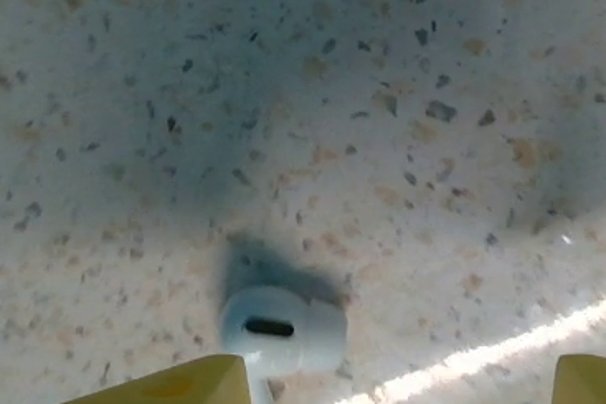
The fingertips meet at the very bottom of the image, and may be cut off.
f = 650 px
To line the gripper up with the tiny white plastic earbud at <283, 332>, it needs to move 1.9 centimetres left.
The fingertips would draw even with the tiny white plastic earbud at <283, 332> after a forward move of 1.4 centimetres.
